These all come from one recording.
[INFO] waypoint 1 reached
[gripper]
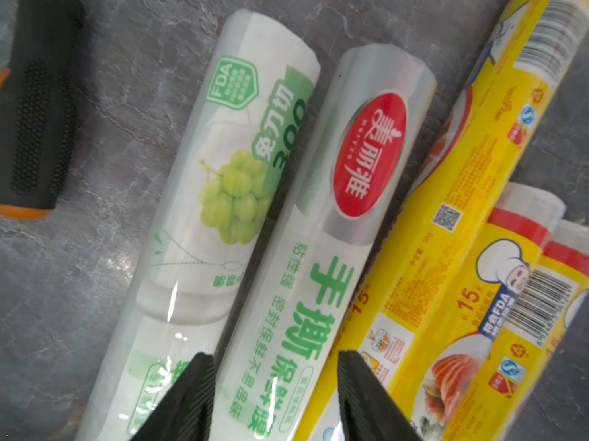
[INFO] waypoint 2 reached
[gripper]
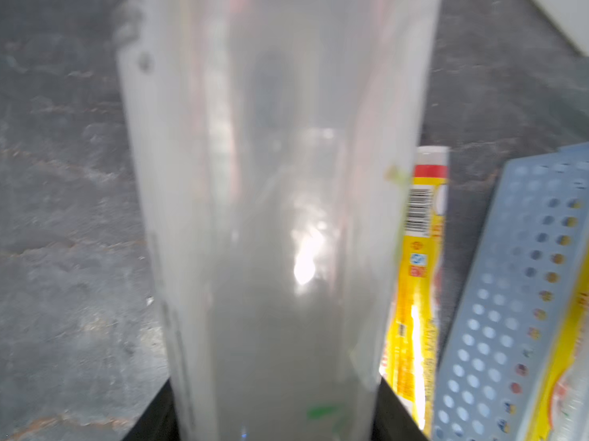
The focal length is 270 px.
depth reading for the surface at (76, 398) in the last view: 182 millimeters
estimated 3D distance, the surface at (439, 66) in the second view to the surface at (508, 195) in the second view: 140 millimeters
